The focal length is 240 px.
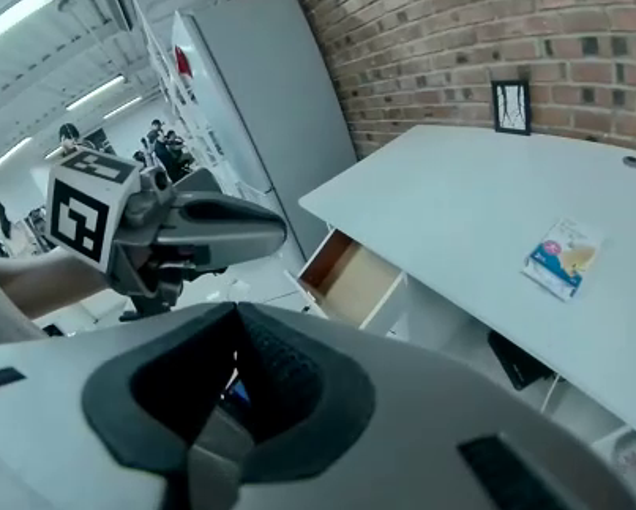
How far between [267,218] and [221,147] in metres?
1.31

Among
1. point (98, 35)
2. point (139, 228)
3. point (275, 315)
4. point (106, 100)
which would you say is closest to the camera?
point (275, 315)

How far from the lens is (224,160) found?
1.35 m

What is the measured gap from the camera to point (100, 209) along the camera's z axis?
0.11 meters

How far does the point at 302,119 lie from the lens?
974 millimetres

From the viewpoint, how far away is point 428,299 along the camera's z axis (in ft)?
2.36

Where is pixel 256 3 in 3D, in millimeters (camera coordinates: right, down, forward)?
(-177, -1014, 617)

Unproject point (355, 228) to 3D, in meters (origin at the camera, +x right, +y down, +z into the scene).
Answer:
(0.089, -0.060, 0.572)

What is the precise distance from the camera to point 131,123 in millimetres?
3139

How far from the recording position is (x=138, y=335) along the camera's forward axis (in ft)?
0.23

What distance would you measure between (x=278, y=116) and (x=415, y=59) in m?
0.59

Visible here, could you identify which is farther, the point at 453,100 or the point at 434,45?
the point at 453,100

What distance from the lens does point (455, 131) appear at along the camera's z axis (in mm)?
742

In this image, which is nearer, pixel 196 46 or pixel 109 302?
pixel 196 46

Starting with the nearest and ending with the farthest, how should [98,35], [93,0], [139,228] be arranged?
[139,228] → [93,0] → [98,35]

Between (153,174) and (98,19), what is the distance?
3.63 m

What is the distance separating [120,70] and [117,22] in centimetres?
201.1

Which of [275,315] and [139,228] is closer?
[275,315]

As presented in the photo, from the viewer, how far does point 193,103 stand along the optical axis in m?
1.07

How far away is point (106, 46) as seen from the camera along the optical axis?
1.72 m

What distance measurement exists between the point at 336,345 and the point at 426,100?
3.279 ft

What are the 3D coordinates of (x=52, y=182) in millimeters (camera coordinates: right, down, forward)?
(-177, -38, 92)

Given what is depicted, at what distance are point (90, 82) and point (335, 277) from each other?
5236 millimetres
